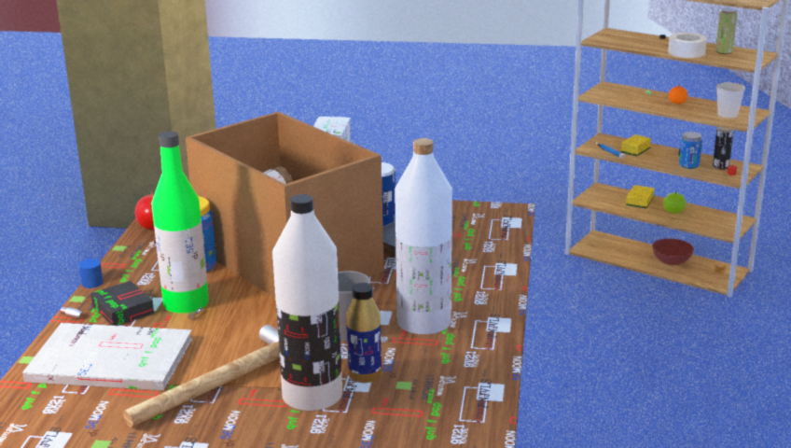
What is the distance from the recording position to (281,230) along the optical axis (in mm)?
1847

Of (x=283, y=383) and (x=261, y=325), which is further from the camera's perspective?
(x=261, y=325)

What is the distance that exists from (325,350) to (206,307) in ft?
1.251

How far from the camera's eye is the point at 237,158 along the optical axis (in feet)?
6.851

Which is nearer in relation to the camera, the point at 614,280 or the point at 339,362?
the point at 339,362

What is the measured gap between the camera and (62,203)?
4.445 meters

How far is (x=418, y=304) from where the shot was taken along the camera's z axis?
1.792 m

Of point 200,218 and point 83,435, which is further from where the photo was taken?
point 200,218

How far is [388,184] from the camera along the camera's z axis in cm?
211.2

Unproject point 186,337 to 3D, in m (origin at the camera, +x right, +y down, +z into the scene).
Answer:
(-0.328, 0.178, 1.782)

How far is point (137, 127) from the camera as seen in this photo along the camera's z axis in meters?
4.037

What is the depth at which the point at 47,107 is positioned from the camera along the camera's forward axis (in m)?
5.478

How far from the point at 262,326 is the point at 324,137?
37.6 centimetres

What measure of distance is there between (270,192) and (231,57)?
4491 millimetres

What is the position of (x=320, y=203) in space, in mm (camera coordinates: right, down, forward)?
(-123, -33, 1863)

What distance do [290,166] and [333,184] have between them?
285 millimetres

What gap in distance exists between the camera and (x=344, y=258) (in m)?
1.938

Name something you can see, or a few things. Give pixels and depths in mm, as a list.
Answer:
- box (122, 303): 1863 mm
